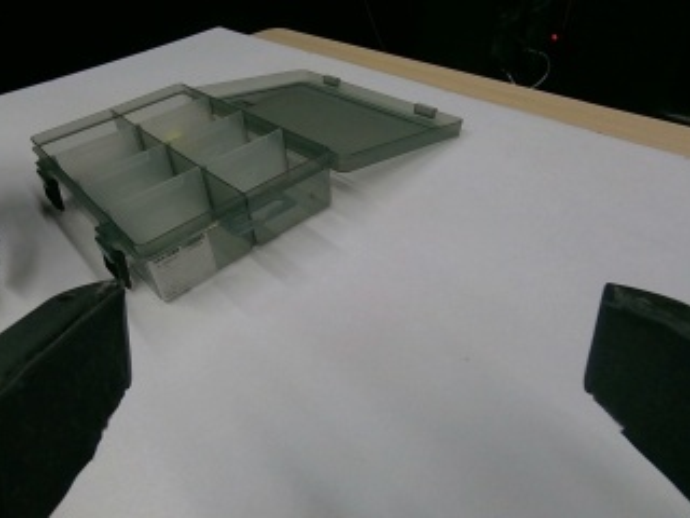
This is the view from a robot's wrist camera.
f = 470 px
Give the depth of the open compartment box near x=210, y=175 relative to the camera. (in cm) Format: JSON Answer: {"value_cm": 27.7}
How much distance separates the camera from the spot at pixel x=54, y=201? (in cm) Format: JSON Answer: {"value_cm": 32.6}
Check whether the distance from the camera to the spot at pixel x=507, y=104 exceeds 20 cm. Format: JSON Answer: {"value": true}
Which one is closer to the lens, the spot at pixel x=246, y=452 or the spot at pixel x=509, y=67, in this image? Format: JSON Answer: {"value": "spot at pixel x=246, y=452"}
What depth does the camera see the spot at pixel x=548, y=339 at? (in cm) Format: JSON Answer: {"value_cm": 22.7}
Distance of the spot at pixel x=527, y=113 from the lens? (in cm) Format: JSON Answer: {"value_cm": 40.6}
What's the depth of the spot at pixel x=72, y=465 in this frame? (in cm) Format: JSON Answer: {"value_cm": 6.5}
